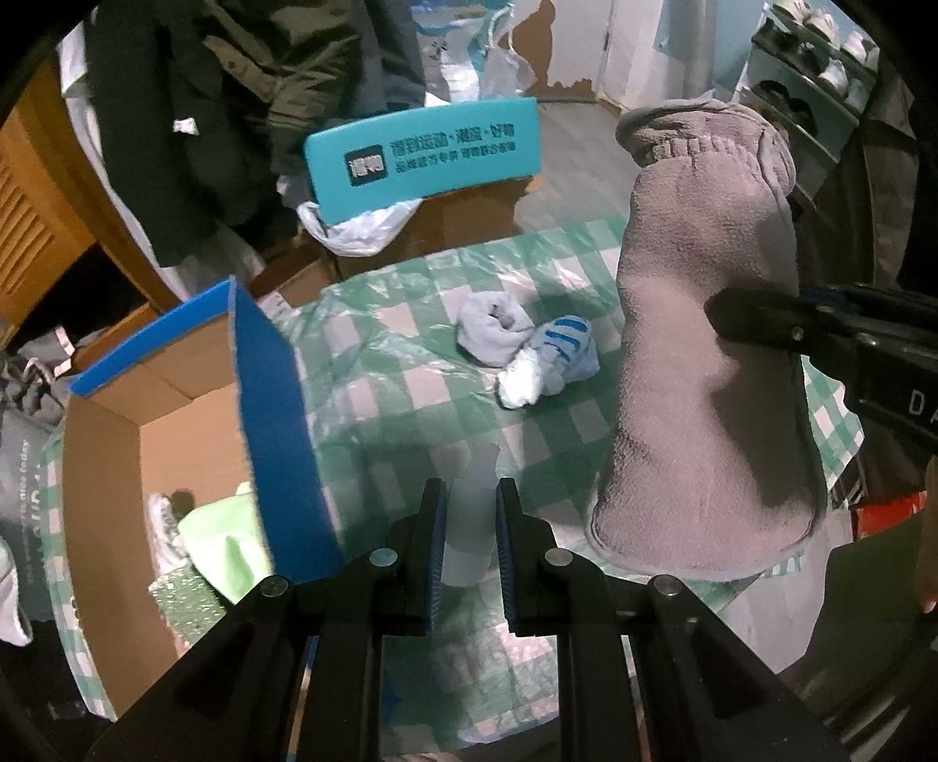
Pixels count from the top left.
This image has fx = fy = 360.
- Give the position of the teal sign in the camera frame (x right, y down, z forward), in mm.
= (-60, -322, 412)
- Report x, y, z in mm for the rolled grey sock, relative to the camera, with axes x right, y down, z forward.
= (20, -49, 264)
